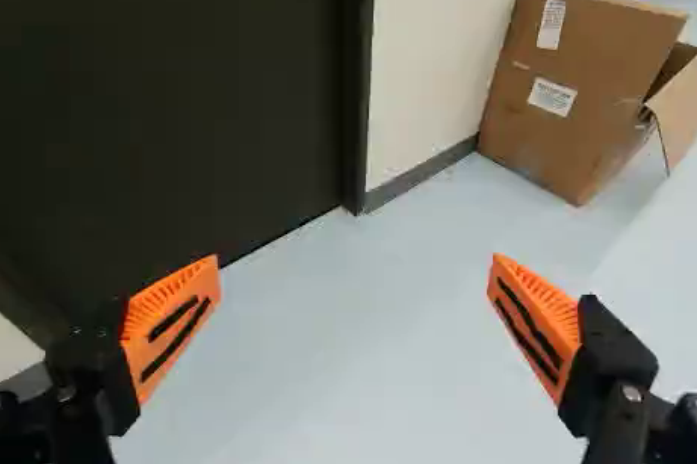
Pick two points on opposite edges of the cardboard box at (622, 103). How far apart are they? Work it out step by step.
Actual size: about 73.7 cm
Edge pixels: (505, 38), (693, 142)
Size in pixels = sqrt((693 - 505)^2 + (142 - 38)^2) = 215 px
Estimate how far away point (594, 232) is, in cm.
122.2
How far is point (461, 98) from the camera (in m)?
1.33
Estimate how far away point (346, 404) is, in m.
0.81
